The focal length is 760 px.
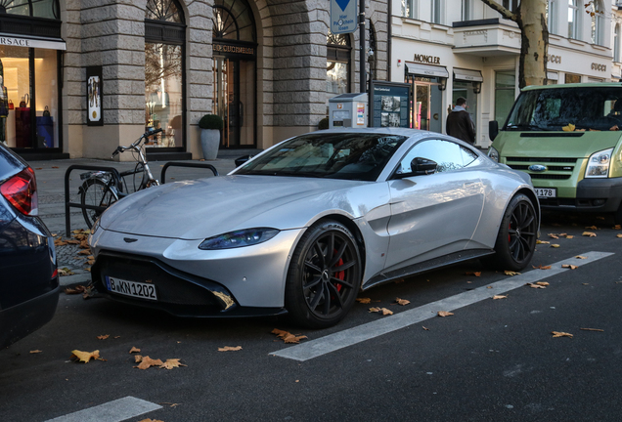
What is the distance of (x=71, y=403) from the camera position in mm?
3604

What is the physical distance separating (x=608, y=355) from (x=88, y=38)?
17772 mm

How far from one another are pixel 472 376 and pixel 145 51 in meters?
17.6

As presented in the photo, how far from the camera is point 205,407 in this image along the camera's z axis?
3.55 m

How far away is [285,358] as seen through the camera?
434cm

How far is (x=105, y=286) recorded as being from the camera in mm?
4996

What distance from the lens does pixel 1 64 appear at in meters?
18.9

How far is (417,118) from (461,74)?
3606mm

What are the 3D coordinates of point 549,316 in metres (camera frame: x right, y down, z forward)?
(1.68, 0.74, 5.36)

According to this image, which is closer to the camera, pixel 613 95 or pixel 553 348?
pixel 553 348

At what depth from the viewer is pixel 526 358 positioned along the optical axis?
4344 millimetres

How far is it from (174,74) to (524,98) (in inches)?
470

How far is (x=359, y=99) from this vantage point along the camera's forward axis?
14.0m

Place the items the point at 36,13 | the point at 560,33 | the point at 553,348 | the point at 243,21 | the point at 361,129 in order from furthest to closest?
the point at 560,33, the point at 243,21, the point at 36,13, the point at 361,129, the point at 553,348

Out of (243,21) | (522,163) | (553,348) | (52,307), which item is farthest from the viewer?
(243,21)

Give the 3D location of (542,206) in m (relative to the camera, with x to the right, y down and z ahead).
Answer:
(3.04, -0.06, 9.99)

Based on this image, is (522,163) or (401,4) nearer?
(522,163)

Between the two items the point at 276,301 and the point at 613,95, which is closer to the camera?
the point at 276,301

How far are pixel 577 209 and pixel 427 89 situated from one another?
21241 millimetres

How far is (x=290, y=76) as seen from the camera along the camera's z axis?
24.3 metres

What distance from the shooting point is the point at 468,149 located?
22.6ft

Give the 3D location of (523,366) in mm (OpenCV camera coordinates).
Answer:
(1170, 858, 4180)

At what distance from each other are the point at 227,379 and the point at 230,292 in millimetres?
698
